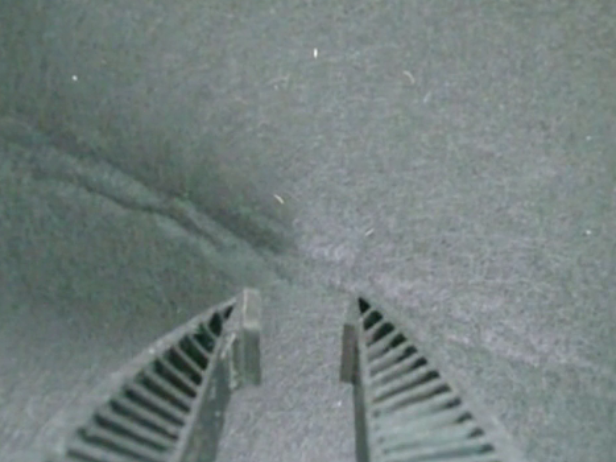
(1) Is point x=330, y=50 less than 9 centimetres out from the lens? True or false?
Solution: false
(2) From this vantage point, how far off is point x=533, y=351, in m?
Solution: 0.165 metres
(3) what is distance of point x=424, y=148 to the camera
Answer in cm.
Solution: 17.6 centimetres
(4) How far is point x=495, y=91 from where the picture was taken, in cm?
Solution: 17.9 centimetres
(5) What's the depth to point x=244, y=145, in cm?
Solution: 17.3 centimetres
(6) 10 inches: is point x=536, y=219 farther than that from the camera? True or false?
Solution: false
